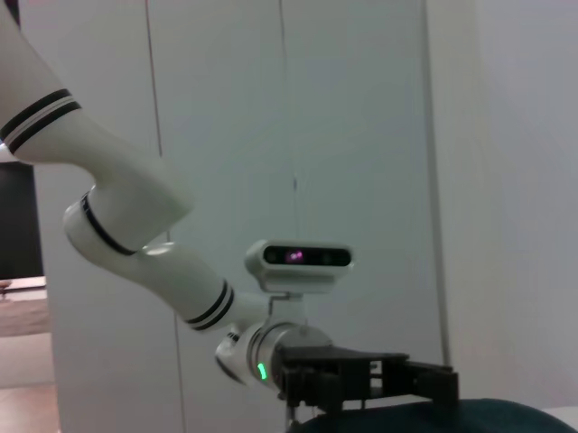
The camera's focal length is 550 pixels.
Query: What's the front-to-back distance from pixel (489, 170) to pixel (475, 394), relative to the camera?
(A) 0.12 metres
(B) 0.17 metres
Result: (B) 0.17 metres
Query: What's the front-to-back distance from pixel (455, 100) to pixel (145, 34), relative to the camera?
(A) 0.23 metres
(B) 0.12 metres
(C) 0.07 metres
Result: (A) 0.23 metres
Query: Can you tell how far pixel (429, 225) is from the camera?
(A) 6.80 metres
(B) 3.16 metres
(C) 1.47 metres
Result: (C) 1.47 metres
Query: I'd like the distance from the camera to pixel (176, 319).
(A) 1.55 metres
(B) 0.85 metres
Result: (A) 1.55 metres
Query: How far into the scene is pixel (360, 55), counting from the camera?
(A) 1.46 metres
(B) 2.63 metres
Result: (A) 1.46 metres
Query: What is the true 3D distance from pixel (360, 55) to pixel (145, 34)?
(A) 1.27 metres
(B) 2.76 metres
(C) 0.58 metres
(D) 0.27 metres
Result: (C) 0.58 metres
